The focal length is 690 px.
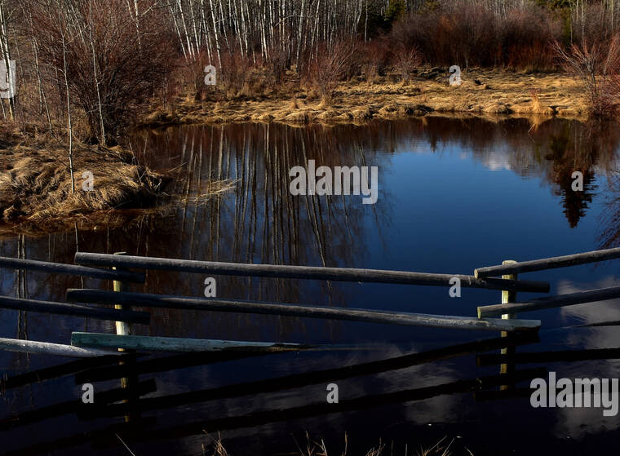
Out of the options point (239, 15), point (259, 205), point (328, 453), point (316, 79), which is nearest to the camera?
point (328, 453)

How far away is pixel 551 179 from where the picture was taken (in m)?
16.6

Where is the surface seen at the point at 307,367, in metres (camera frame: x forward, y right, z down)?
(7.23, -0.02, 1.45)

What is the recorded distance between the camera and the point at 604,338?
307 inches

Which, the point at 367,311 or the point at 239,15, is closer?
the point at 367,311

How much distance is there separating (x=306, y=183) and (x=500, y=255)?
21.9 ft

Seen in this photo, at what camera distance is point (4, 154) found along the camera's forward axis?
14832mm

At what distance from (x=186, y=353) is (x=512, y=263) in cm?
359

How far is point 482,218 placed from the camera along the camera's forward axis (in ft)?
43.2

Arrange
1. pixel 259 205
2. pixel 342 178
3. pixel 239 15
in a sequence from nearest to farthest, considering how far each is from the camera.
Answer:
pixel 259 205, pixel 342 178, pixel 239 15

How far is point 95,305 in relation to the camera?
28.1 feet

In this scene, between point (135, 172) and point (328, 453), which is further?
point (135, 172)

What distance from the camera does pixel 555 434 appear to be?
594 cm

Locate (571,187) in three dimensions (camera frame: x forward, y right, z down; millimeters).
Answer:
(15652, 5989, -934)

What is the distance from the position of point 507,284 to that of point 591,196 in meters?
8.95

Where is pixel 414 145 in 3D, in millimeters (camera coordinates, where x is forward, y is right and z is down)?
(21994, 3355, -2632)

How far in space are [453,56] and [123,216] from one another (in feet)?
115

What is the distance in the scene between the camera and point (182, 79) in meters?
31.2

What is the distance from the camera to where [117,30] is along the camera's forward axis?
17.0 meters

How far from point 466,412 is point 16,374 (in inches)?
175

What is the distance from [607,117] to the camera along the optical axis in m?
24.9

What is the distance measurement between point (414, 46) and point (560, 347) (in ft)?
128
